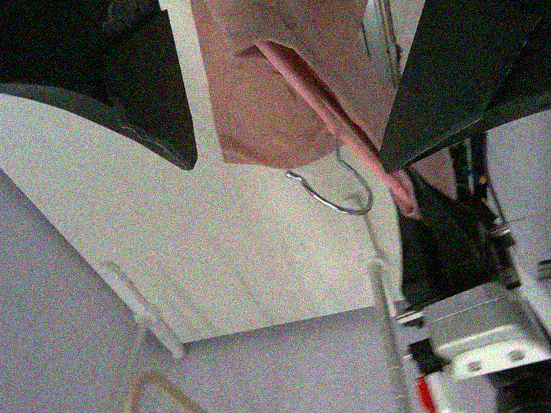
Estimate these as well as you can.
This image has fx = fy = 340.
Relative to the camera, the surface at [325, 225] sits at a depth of 697 millimeters.
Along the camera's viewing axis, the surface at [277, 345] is 879 millimeters out.
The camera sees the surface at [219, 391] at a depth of 830 millimeters.
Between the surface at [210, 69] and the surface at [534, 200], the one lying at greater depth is the surface at [534, 200].
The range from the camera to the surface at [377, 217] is 679 millimeters.
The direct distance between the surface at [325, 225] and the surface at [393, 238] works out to 149 millimeters.
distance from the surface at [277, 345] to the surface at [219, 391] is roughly 181 millimeters
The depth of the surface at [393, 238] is 710 millimeters.
